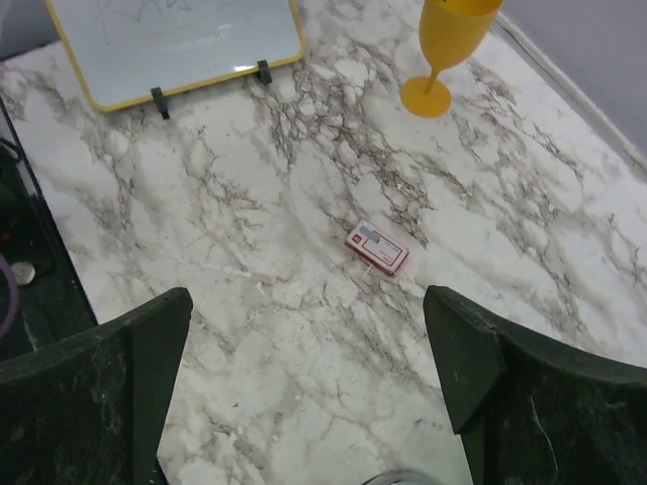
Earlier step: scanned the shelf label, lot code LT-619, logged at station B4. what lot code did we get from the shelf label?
The lot code was LT-619.
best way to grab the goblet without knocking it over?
Close gently around the stem and lift straight up, keeping it upright.
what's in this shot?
A marble-look surface with a small red-and-white box in the middle, a yellow goblet and a yellow-framed whiteboard at the top, a dark container on the left, part of a round silvery object at the bottom, and two black gripper fingers.
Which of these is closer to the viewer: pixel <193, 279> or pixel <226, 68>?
Pixel <193, 279>
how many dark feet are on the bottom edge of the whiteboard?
There are two.
